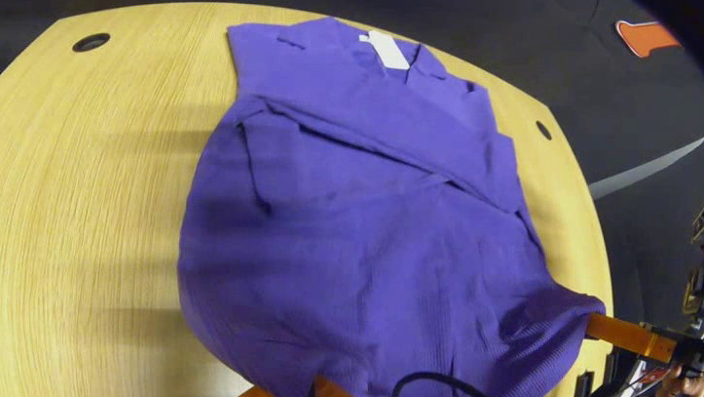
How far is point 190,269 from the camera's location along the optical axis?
0.206 metres

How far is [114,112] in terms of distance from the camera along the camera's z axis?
9.91 inches

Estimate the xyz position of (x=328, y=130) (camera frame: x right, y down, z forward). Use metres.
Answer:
(-0.021, -0.080, 0.313)

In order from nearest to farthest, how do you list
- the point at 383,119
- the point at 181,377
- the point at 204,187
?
the point at 181,377 < the point at 204,187 < the point at 383,119

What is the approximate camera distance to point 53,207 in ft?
0.600

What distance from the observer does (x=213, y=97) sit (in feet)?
1.010

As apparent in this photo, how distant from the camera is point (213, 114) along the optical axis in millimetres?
296

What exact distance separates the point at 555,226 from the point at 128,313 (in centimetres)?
62.3

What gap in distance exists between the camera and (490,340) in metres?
0.276

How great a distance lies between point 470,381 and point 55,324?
1.279 ft

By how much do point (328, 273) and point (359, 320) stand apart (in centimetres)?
5.1

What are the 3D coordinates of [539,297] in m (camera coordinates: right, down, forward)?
(0.241, 0.121, 0.319)

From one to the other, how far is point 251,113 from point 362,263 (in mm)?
201

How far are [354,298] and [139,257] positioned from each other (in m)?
0.183

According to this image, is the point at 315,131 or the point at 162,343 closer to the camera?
the point at 162,343

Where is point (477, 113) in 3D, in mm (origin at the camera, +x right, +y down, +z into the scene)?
(213, -168, 478)

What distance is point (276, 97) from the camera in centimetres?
31.8

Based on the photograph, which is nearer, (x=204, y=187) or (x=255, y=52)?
(x=204, y=187)

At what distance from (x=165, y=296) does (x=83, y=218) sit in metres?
0.112

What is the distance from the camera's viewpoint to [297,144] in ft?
0.985

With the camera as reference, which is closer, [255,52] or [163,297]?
[163,297]

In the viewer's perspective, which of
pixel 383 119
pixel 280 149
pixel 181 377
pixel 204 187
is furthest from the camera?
pixel 383 119

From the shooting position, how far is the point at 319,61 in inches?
15.75
